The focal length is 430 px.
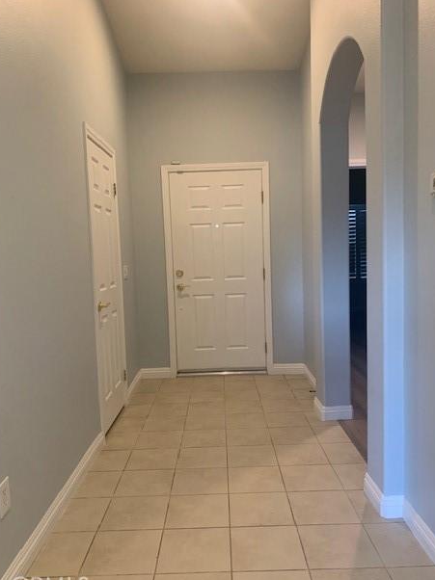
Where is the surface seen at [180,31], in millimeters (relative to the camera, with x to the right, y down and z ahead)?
(-289, -2041, 3432)

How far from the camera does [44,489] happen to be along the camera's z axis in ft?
6.23

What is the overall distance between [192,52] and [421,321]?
10.2 ft

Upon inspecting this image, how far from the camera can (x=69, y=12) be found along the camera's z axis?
2458 mm

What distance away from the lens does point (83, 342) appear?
2.52 m

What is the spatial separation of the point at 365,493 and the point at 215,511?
0.73m

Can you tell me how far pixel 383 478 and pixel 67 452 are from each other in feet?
4.97

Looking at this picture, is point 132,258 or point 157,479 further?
point 132,258

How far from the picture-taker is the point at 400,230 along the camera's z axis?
71.6 inches

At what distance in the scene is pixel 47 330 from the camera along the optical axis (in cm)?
200

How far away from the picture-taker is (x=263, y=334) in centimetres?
426

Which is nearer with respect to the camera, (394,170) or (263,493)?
(394,170)

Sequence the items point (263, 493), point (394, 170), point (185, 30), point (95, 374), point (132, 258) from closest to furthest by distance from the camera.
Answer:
point (394, 170) < point (263, 493) < point (95, 374) < point (185, 30) < point (132, 258)

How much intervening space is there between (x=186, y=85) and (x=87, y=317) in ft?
8.40

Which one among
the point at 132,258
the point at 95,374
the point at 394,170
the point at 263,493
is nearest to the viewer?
the point at 394,170

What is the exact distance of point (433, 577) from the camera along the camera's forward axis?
1557 mm

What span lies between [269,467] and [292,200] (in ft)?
8.41

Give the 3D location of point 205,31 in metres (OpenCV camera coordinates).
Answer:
(-0.09, -2.05, 3.45)

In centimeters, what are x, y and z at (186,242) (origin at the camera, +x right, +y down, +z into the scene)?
(-30, -46, 419)

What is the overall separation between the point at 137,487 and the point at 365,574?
1165mm

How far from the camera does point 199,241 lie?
419cm

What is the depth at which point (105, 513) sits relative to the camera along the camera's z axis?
2.04m

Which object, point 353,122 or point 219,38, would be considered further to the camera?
point 353,122
